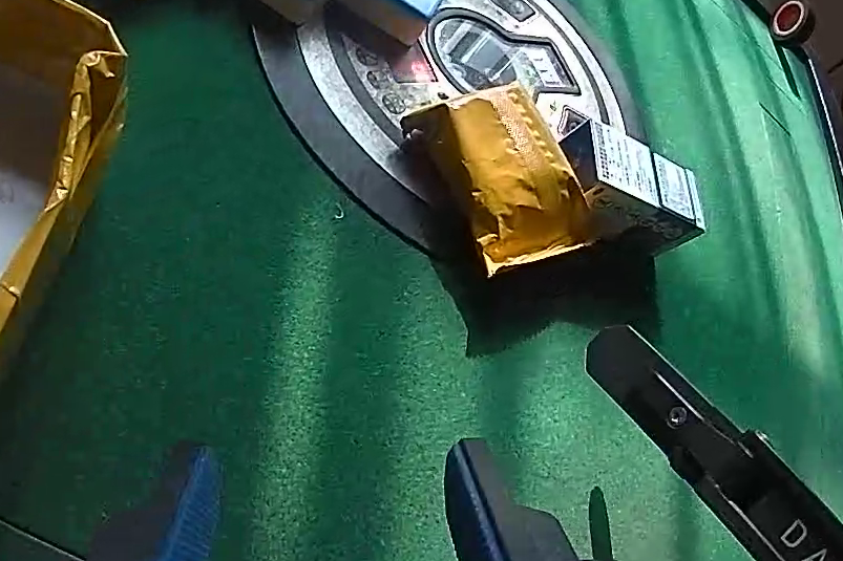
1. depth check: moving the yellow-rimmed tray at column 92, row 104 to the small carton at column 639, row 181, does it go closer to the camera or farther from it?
Farther.
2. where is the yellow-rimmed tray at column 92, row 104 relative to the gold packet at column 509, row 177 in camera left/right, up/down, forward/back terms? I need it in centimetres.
13.1 cm to the left, then 0.7 cm up, then 7.7 cm back.
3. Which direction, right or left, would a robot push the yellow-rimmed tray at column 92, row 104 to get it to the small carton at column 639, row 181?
Right.
